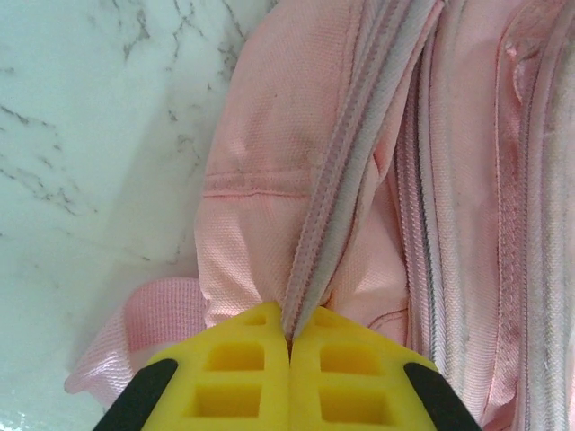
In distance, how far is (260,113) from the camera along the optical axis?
0.100m

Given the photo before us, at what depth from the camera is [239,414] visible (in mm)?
60

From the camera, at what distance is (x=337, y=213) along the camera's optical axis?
0.081 metres

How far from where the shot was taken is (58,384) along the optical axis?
10.6 cm

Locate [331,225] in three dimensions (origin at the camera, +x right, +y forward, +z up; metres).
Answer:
(0.010, 0.081, -0.003)

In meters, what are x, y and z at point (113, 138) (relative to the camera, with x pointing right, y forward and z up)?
(-0.051, 0.103, 0.022)

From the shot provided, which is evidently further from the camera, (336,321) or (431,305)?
(431,305)

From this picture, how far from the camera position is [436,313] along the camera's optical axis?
0.124 meters

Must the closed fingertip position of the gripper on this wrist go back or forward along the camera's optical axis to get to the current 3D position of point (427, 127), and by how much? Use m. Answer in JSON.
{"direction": "forward", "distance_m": 0.027}

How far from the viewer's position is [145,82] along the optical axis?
4.13 inches

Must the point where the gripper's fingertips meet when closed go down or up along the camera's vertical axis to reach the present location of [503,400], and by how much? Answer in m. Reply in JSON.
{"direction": "down", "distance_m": 0.046}

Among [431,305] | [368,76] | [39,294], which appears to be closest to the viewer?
[368,76]

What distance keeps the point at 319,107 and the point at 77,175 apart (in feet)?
0.232

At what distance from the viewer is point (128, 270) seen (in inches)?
4.41

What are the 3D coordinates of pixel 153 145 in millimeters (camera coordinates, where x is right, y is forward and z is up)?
(-42, 110, 21)

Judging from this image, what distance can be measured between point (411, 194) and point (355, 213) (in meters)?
0.045

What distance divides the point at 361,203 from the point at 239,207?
1.39 inches

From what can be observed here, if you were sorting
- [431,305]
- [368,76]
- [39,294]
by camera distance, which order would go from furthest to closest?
1. [431,305]
2. [39,294]
3. [368,76]

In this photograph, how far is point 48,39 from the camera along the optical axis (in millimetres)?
91

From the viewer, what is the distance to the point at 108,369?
0.105 meters

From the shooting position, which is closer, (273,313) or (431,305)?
(273,313)

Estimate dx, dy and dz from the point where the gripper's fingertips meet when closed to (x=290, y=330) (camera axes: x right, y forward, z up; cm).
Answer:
(0.0, -2.1, 0.5)

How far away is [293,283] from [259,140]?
0.042 m

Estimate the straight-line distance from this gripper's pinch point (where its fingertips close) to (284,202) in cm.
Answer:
3.3

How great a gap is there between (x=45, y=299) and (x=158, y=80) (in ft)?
0.238

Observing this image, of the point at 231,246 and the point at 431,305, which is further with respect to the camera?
the point at 431,305
